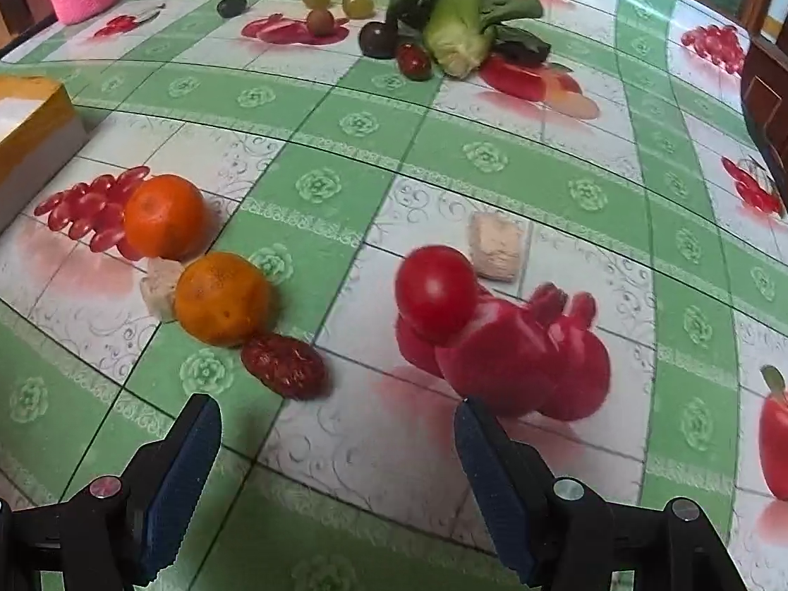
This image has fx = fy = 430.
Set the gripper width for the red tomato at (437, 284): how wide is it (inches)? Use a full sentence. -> The red tomato at (437, 284) measures 1.2 inches across.
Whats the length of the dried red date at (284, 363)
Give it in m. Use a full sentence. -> The span of the dried red date at (284, 363) along its longest direction is 0.029 meters.
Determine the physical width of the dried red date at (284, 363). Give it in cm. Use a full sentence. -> Width-wise, the dried red date at (284, 363) comes in at 1.8 centimeters.
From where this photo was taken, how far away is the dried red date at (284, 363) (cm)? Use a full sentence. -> In this image, the depth of the dried red date at (284, 363) is roughly 13.3 centimeters.
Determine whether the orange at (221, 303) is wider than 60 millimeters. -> no
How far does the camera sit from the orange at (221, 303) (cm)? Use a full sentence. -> From where the picture was taken, the orange at (221, 303) is about 13.2 centimeters away.
